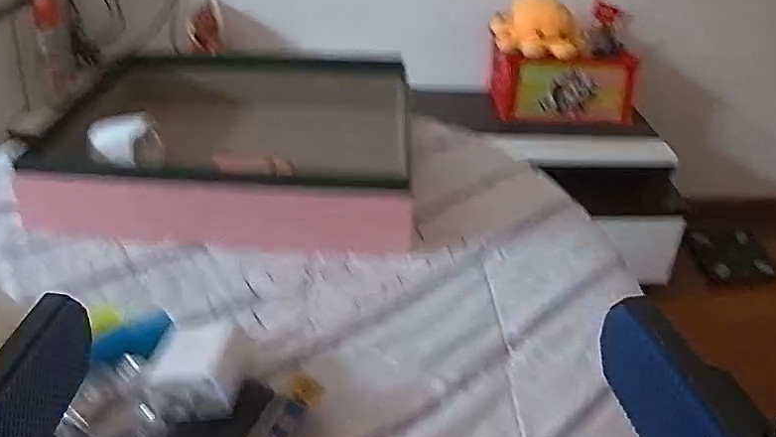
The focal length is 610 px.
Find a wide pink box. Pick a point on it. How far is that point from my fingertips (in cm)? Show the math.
Where the fingertips would meet: at (346, 298), depth ≈ 12.9 cm
Wide pink box: at (284, 153), depth ≈ 51.2 cm
Ahead = object depth − fingertip depth = 51.2 − 12.9 = 38.3 cm
Right of the fingertips ≈ -4.9 cm
Down from the fingertips ≈ -1.6 cm
Total distance = √(ahead² + right² + down²) = √(38.3² + (-4.9)² + (-1.6)²) = 38.6 cm
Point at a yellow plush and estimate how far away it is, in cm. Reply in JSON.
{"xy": [538, 28], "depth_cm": 126.8}
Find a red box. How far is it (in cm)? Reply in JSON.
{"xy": [582, 90], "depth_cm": 130.1}
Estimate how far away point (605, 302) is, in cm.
33.2
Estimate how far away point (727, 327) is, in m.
1.23
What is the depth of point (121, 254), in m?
0.38
